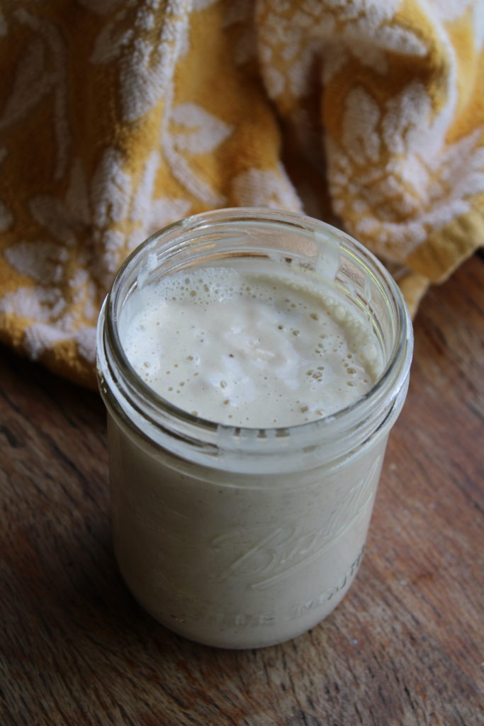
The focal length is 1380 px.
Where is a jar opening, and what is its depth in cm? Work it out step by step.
Position in the image: (272, 249)
Opposite edges: (100, 316), (409, 321)
Size in pixels = sqrt((409 - 100)^2 + (321 - 316)^2) = 309 px
Real size: about 8.9 cm
Distance = focal length * real size / size in pixels = 1380 * 8.9 / 309 = 39.7 cm
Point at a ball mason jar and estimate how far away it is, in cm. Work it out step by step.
Position in the image: (246, 483)
Opposite edges: (224, 646), (278, 211)
Size in pixels = sqrt((278 - 224)^2 + (646 - 211)^2) = 438 px
Real size: about 12.3 cm
Distance = focal length * real size / size in pixels = 1380 * 12.3 / 438 = 38.8 cm
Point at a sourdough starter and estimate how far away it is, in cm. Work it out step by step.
Position in the image: (229, 512)
Opposite edges: (234, 645), (249, 265)
Size in pixels = sqrt((249 - 234)^2 + (645 - 265)^2) = 380 px
Real size: about 10.9 cm
Distance = focal length * real size / size in pixels = 1380 * 10.9 / 380 = 39.6 cm
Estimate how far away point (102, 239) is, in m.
0.485
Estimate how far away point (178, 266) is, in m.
0.423
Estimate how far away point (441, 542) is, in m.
0.457
